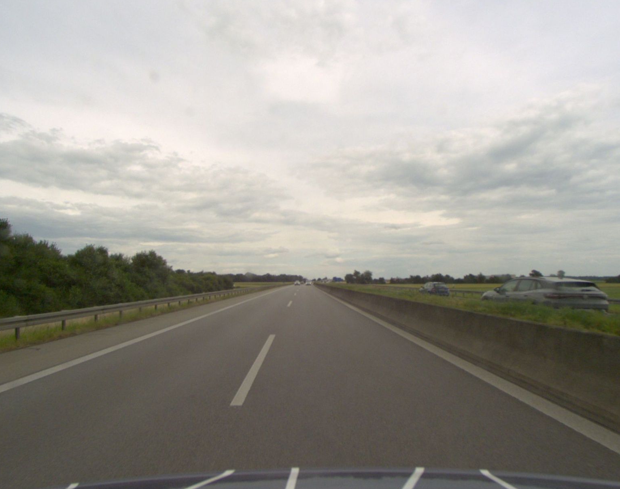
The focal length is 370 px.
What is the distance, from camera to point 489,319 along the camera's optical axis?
295 inches

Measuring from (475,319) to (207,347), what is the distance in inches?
248

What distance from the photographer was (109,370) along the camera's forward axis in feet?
22.3

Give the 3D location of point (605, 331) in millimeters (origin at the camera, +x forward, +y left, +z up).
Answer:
(5179, -4088, -1233)

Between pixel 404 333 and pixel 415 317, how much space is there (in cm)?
55

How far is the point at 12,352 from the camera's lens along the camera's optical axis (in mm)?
8690

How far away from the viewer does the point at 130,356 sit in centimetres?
812

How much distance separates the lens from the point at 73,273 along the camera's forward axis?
43.0 meters

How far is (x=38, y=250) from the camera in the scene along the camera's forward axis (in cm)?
4562

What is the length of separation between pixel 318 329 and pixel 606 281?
25.0ft

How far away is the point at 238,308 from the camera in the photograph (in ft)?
72.3

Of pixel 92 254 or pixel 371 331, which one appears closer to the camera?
pixel 371 331

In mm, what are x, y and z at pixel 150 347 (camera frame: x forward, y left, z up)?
(9389, 4269, -2744)

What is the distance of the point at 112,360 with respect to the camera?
7.68m

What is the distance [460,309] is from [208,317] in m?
11.4

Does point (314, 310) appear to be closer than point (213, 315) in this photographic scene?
No

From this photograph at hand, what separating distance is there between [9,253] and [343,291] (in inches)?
1336

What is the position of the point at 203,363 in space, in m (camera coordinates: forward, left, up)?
(7.27, 2.21, -2.47)

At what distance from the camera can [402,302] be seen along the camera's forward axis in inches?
481

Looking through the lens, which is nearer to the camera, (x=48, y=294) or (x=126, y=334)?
(x=126, y=334)

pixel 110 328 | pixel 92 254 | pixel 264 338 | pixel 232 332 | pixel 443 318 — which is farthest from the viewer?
pixel 92 254

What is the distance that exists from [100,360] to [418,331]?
7.88 metres

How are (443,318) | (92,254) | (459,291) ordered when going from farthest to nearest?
(92,254) > (459,291) > (443,318)
